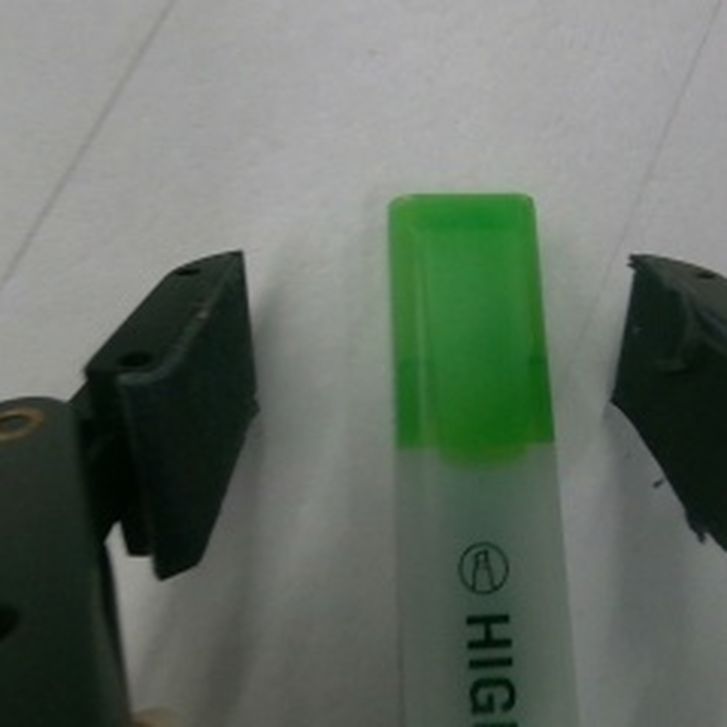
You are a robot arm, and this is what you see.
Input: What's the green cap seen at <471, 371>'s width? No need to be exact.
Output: Approximately 2cm.
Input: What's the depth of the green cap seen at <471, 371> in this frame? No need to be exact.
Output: Estimated at 9cm.
